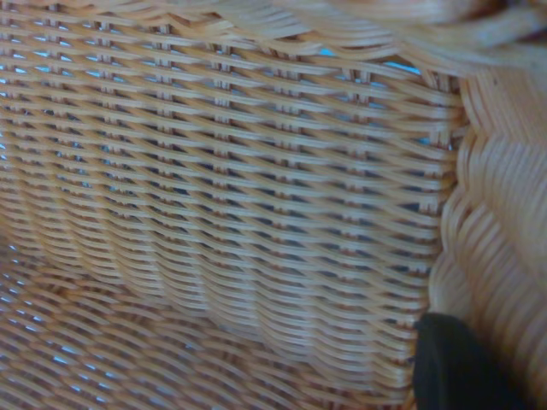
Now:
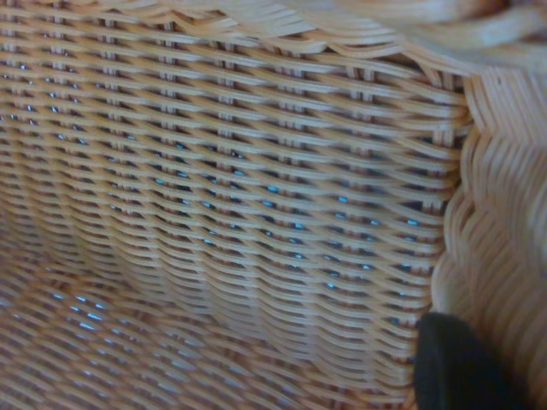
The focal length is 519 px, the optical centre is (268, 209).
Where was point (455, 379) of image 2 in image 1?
on the gripper
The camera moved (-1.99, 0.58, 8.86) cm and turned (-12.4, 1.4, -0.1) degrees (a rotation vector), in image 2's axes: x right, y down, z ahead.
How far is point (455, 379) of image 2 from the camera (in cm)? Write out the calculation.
In image 1: it moves with the camera, so can't triangulate
Depth ≈ 9.3 cm
